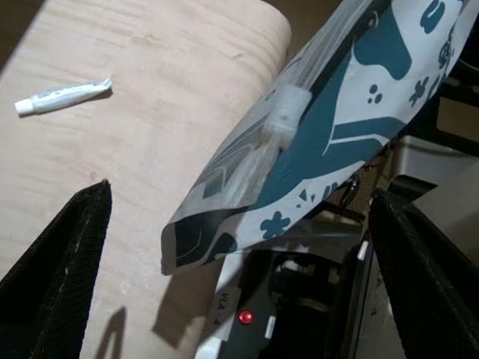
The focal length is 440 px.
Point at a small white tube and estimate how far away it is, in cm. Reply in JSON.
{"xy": [59, 98], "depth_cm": 32.0}
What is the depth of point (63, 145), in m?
0.32
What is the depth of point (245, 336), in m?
0.80
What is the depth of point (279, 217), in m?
0.18
